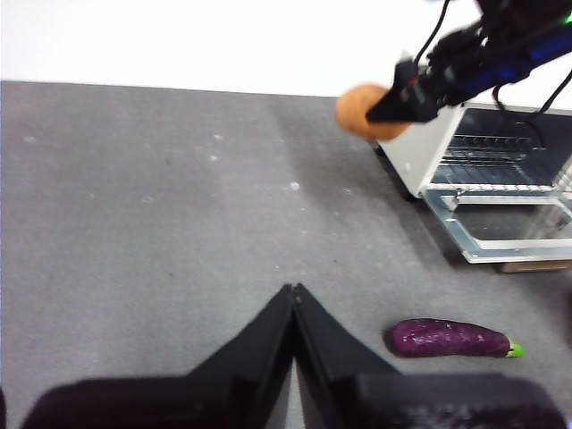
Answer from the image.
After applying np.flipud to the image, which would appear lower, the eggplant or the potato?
the potato

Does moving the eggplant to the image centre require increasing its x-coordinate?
no

